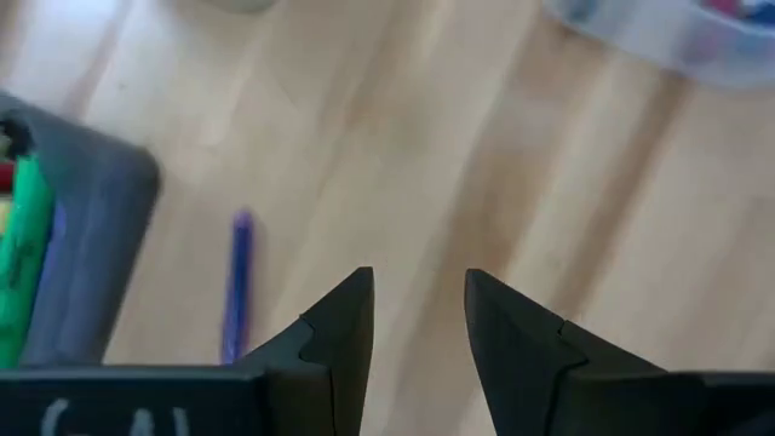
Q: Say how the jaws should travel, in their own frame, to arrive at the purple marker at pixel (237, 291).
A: Left 9.6 centimetres, down 5.5 centimetres, forward 9.5 centimetres.
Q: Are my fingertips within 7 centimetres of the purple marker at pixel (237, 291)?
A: Nope.
